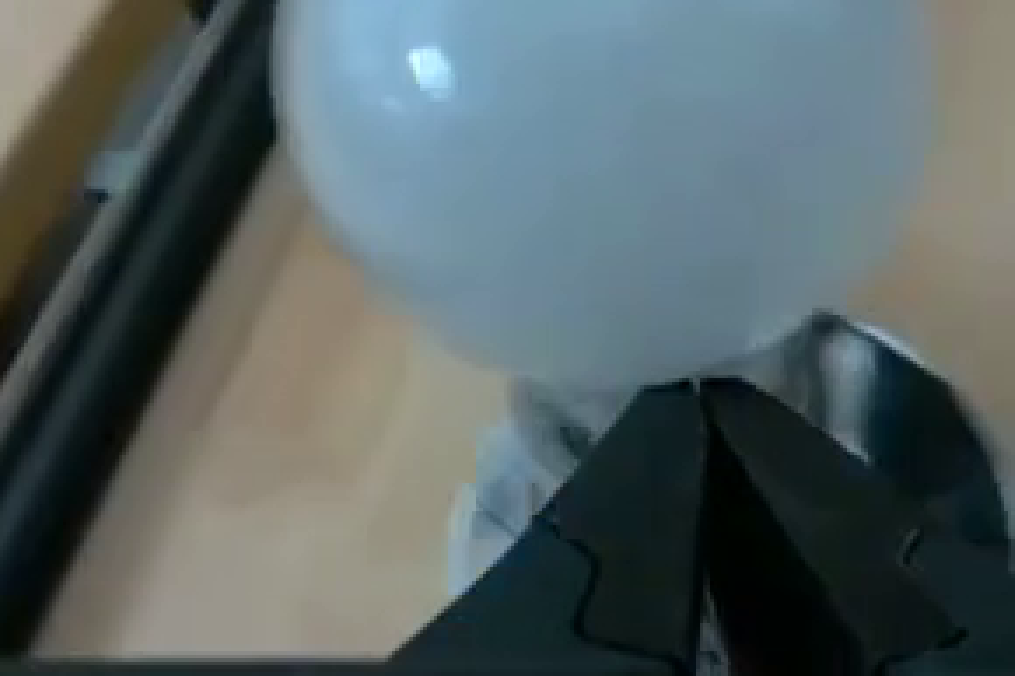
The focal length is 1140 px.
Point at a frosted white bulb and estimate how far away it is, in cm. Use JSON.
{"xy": [607, 40], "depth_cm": 9.0}
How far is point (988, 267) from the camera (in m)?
0.231
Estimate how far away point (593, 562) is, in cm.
6.7
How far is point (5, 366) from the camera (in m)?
0.290
